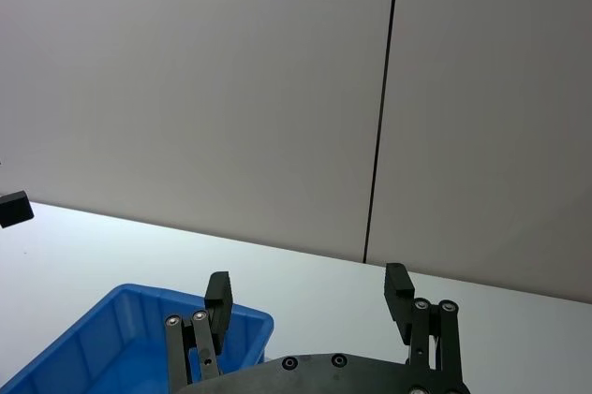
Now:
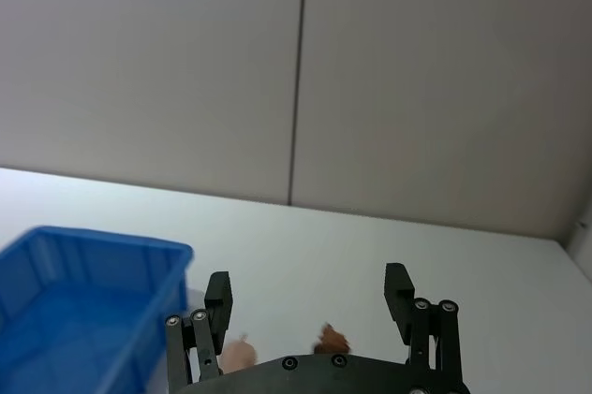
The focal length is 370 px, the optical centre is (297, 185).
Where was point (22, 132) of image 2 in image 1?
[111, 181]
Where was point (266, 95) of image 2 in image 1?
[345, 150]
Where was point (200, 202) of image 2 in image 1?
[273, 256]
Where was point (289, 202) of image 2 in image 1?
[364, 260]
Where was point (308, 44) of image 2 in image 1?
[392, 99]
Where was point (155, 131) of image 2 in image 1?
[231, 183]
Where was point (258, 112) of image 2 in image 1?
[336, 167]
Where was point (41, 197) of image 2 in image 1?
[124, 244]
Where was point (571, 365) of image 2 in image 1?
out of view
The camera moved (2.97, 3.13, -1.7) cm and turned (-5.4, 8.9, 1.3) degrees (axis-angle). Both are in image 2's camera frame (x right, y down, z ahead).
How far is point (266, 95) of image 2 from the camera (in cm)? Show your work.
Match in image 1: (345, 150)
Lens distortion: small
Corrected for the turn = (345, 150) rotated by (5.4, -8.9, -1.3) degrees = (286, 114)
Disparity in x = 286 - 266 = 20 px
Pixels from centre = 286 - 297 = -11 px
Depth = (focal length * move right - pixels from centre * move ahead) / disparity = (370 * 2.97 - (-11) * (-1.7)) / 20 = (1098.9 - 18.7) / 20 = 1080.2 / 20 = 54.0 cm
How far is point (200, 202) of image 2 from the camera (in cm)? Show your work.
Match in image 1: (273, 256)
Lens distortion: small
Corrected for the turn = (273, 256) rotated by (5.4, -8.9, -1.3) degrees = (216, 223)
Disparity in y = 223 - 202 = 21 px
Pixels from centre = 223 - 185 = 38 px
Depth = (focal length * move down - pixels from centre * move ahead) / disparity = (370 * 3.13 - 38 * (-1.7)) / 21 = (1158.1 - (-64.6)) / 21 = 1222.7 / 21 = 58.2 cm
